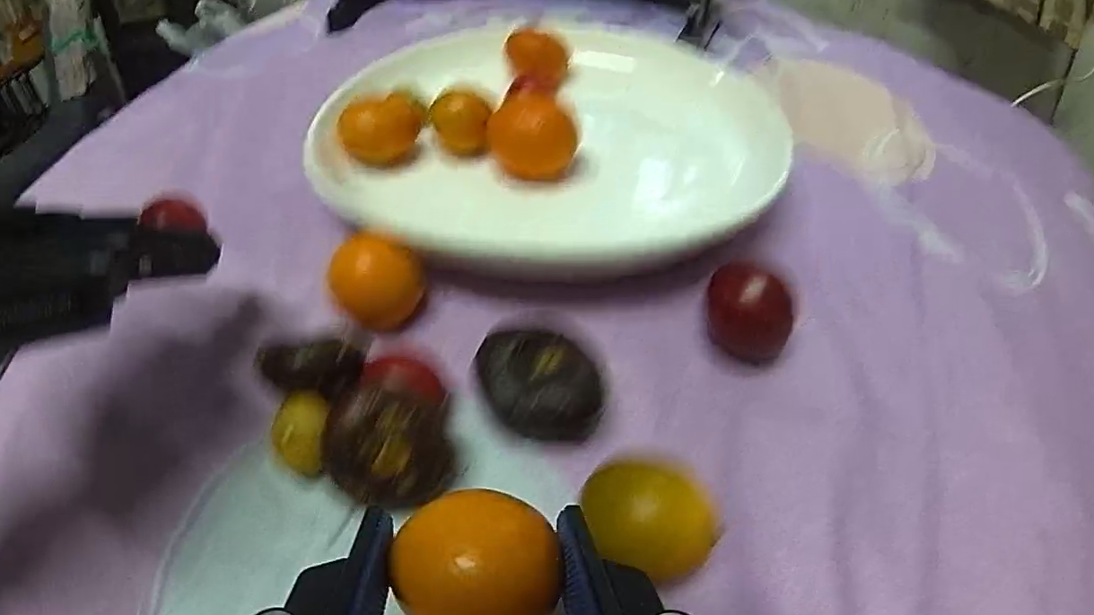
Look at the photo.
Width of the dark brown fruit @ (x=539, y=379) please. A rough figure will do.
~4 cm
Could you tell me how far apart the white plate @ (x=684, y=156) and the red tomato @ (x=170, y=213) really are? A rough figure will do.
~25 cm
Please tell me the depth of the red tomato @ (x=170, y=213) as seen from the camera. A rough figure will do.
~17 cm
